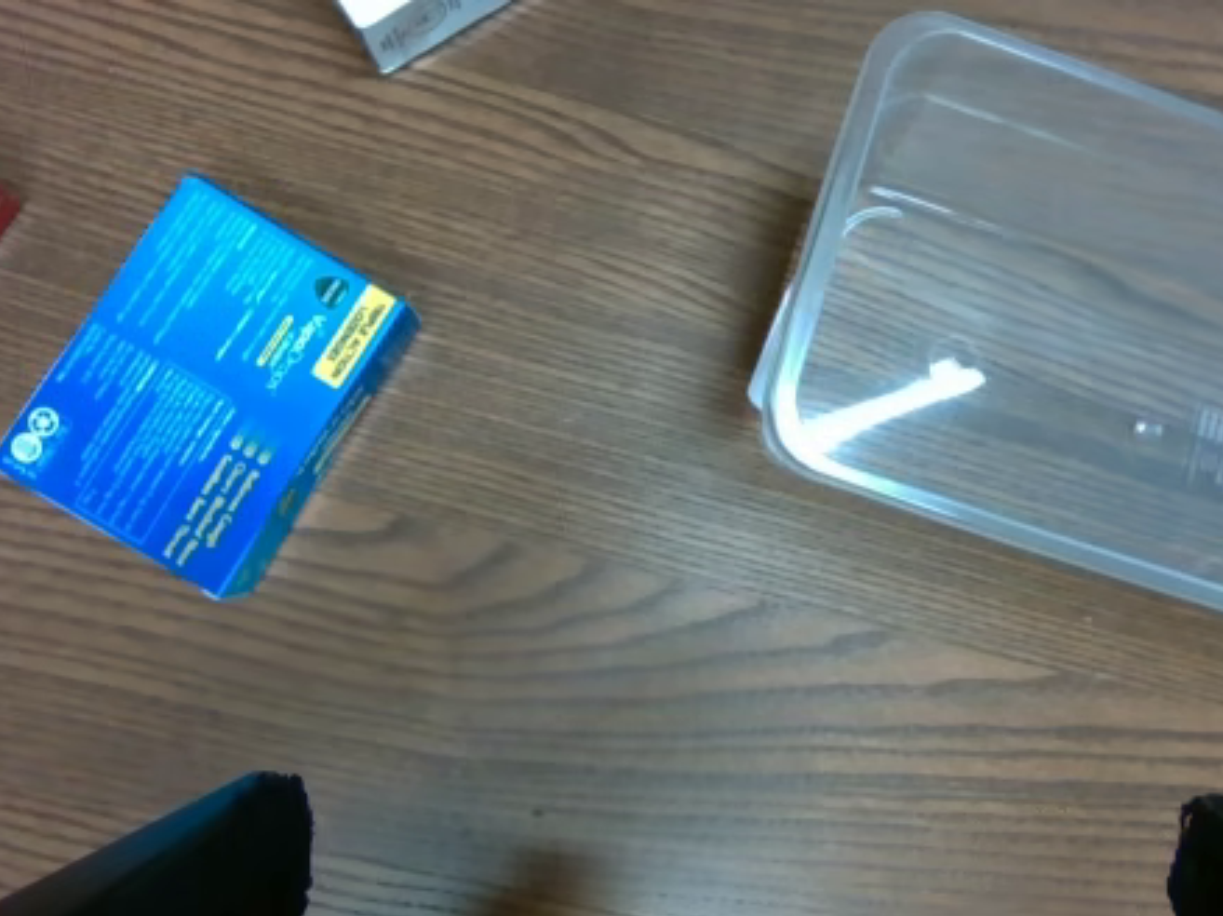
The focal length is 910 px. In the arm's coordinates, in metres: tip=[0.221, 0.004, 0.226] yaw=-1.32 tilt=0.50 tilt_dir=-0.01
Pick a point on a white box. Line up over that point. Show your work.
White box: at (395, 43)
Where the gripper would land: (642, 617)
Gap right in the picture ≈ -0.087 m
Gap up in the picture ≈ 0.196 m
Picture right, in the arm's axes = (cos(yaw), sin(yaw)) = (cos(-1.32), sin(-1.32)) = (0.248, -0.969)
Picture up, in the arm's axes = (-sin(yaw), cos(yaw)) = (0.969, 0.248)
Move = gap right · picture right + gap up · picture up = -0.087 · (0.248, -0.969) + 0.196 · (0.969, 0.248) = (0.168, 0.133) m
Goal = tip + move = (0.221, 0.004) + (0.168, 0.133) = (0.389, 0.137) m
Distance to move = √(0.168² + 0.133²) = 0.214 m
Lined up already (within 0.02 m)? 0.214 ≥ 0.02, so no
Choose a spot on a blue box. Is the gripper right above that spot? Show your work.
Blue box: at (221, 367)
Where the gripper would land: (642, 617)
Gap right in the picture ≈ -0.134 m
Gap up in the picture ≈ 0.081 m
Picture right, in the arm's axes = (cos(yaw), sin(yaw)) = (cos(-1.32), sin(-1.32)) = (0.248, -0.969)
Picture up, in the arm's axes = (-sin(yaw), cos(yaw)) = (0.969, 0.248)
Move = gap right · picture right + gap up · picture up = -0.134 · (0.248, -0.969) + 0.081 · (0.969, 0.248) = (0.045, 0.150) m
Goal = tip + move = (0.221, 0.004) + (0.045, 0.150) = (0.266, 0.154) m
Distance to move = √(0.045² + 0.150²) = 0.157 m
Lined up (within 0.02 m)? 0.157 ≥ 0.02, so no
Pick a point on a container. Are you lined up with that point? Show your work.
Container: at (1165, 350)
Where the gripper would land: (642, 617)
Gap right in the picture ≈ 0.204 m
Gap up in the picture ≈ 0.105 m
Picture right, in the arm's axes = (cos(yaw), sin(yaw)) = (cos(-1.32), sin(-1.32)) = (0.248, -0.969)
Picture up, in the arm's axes = (-sin(yaw), cos(yaw)) = (0.969, 0.248)
Move = gap right · picture right + gap up · picture up = 0.204 · (0.248, -0.969) + 0.105 · (0.969, 0.248) = (0.152, -0.172) m
Goal = tip + move = (0.221, 0.004) + (0.152, -0.172) = (0.373, -0.168) m
Distance to move = √(0.152² + (-0.172)²) = 0.230 m
Lined up (within 0.02 m)? 0.230 ≥ 0.02, so no
